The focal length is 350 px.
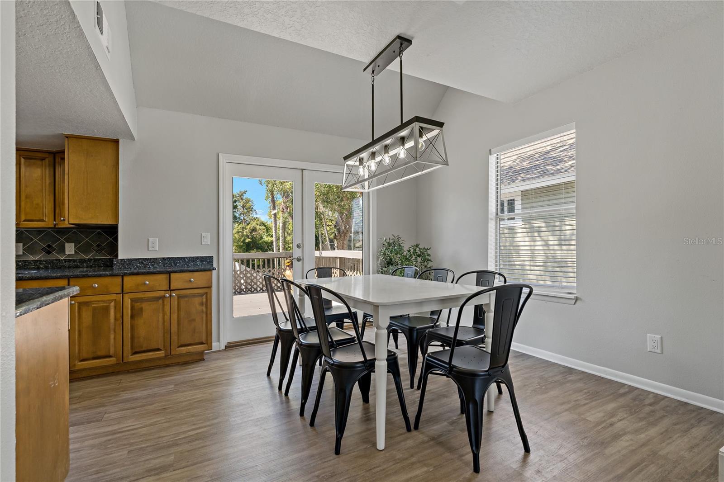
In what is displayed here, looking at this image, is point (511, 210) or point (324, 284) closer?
point (324, 284)

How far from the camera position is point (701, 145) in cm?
240

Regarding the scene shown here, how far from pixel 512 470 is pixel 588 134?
8.93 feet

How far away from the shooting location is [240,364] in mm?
3289

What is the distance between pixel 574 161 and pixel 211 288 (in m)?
3.62

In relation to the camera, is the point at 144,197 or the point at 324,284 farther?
the point at 144,197

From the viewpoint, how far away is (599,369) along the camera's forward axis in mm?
2941

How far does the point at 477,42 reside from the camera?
2.58 m

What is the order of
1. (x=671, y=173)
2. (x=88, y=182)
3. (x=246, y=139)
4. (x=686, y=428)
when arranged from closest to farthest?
(x=686, y=428) → (x=671, y=173) → (x=88, y=182) → (x=246, y=139)

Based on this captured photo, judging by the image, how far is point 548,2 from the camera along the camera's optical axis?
2.20m

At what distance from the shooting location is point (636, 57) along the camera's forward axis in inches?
107

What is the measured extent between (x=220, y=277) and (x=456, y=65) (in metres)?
3.08

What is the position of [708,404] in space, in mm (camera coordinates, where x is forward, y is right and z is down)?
(2352, 2307, 1092)

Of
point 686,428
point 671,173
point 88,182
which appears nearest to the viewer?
point 686,428

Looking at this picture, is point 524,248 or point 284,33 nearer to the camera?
point 284,33

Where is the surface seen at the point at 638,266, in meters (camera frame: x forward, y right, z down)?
(2.72, 2.13, 0.20)

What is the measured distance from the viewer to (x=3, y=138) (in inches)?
36.2

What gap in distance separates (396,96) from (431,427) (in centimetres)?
362

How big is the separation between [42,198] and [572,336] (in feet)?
16.7

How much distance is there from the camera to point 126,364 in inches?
123

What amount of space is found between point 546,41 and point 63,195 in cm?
440

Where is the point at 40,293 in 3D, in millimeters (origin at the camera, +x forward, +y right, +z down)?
(1431, -1304, 212)

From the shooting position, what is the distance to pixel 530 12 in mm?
2279
